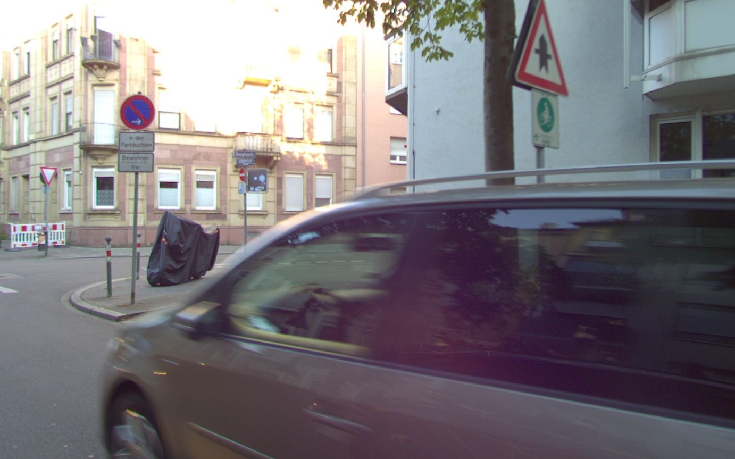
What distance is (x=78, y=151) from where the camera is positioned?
22477mm

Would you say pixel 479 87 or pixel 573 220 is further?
pixel 479 87

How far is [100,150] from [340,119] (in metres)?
11.9

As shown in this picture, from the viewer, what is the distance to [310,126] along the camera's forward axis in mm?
26956

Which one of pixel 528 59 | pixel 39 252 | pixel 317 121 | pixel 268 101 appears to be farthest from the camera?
pixel 317 121

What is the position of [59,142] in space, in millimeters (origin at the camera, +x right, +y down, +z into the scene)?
(-14628, -4025, 24044)

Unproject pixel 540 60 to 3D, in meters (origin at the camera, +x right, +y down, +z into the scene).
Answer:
(1.29, -1.23, 4.05)

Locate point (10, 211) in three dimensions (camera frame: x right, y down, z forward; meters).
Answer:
(-20.05, -0.97, 28.32)

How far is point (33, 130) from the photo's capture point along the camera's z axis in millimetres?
25745

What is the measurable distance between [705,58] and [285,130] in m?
20.7

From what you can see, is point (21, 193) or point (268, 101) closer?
point (268, 101)

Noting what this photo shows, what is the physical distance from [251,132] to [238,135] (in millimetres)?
1643

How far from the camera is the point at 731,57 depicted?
759cm

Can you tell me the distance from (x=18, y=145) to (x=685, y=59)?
30717mm

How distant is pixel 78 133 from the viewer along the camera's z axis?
22.4 meters

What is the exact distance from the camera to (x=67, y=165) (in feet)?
77.2

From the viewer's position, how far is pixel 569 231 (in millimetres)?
1525

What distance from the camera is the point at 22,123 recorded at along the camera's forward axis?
27.2 metres

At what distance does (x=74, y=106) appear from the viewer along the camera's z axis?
22.7m

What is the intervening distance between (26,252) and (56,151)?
6012 millimetres

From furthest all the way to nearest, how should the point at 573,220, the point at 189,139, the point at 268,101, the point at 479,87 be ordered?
the point at 268,101
the point at 189,139
the point at 479,87
the point at 573,220

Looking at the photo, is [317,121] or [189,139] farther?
[317,121]

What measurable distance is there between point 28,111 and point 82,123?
6.80 metres
